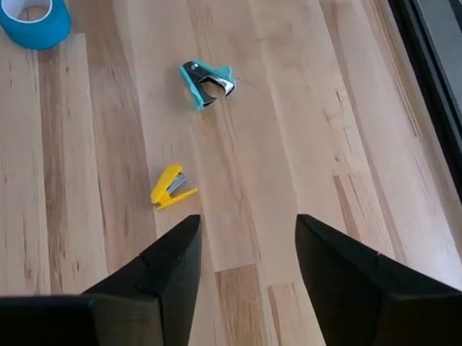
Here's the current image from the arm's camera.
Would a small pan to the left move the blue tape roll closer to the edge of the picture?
No
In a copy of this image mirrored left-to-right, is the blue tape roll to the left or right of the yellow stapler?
Right
